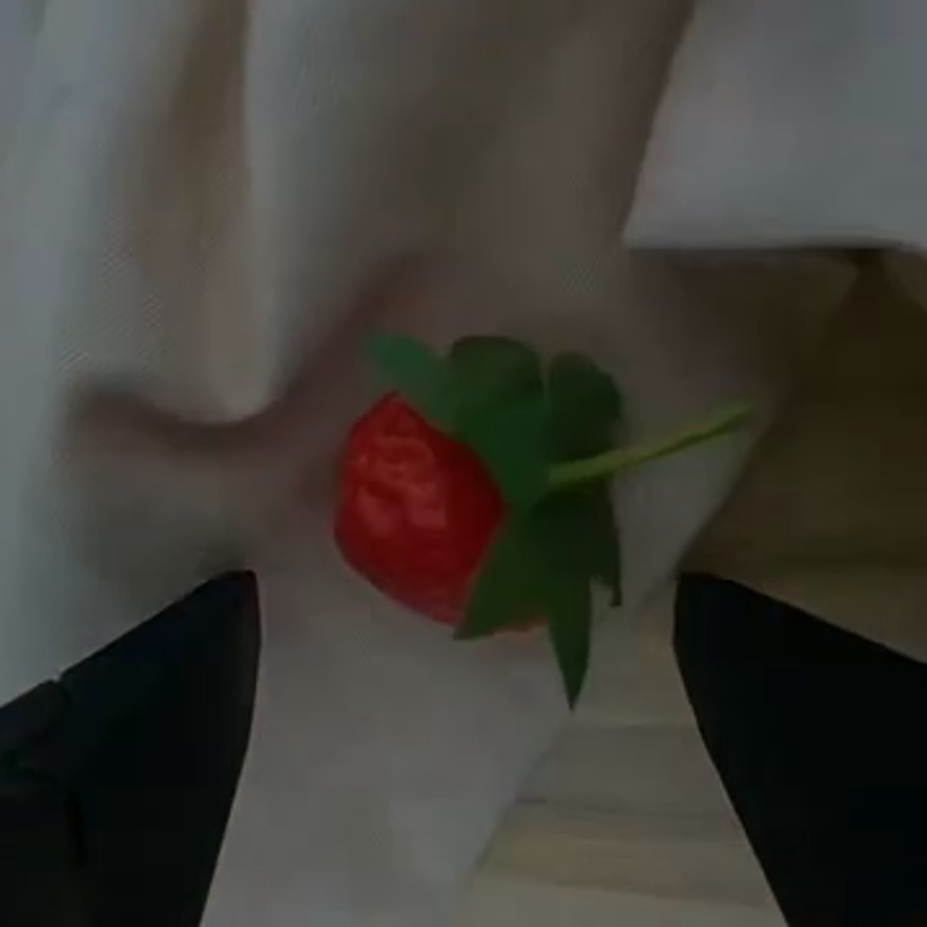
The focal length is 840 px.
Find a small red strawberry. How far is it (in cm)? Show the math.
Position in the image: (475, 516)
Edges: (427, 613), (573, 356)
Span in pixels = √((573 - 427)² + (613 - 356)²) = 296 px
Physical span ≈ 3.2 cm
Distance = focal length · physical span / span in pixels = 840 · 3.2 / 296 = 9.1 cm
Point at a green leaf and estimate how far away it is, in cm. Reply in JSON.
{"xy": [410, 366], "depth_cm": 8.7}
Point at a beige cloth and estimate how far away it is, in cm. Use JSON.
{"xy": [47, 229], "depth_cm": 8.6}
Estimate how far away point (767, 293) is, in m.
0.090
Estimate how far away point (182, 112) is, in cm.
8.0
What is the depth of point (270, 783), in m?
0.118
